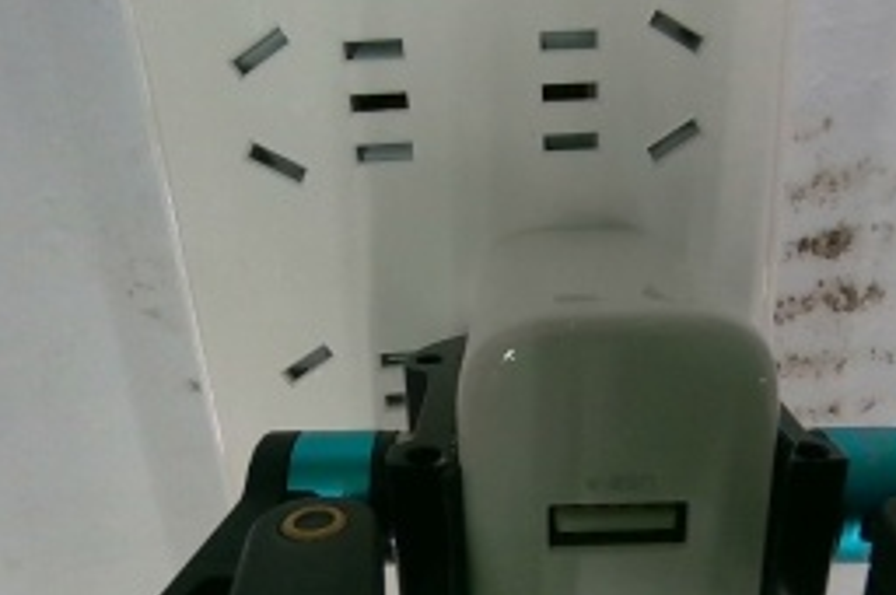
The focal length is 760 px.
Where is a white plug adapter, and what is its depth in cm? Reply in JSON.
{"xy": [617, 383], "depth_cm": 7.5}
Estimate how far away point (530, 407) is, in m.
0.07
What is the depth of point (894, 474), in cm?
8.7
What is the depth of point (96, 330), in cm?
13.5
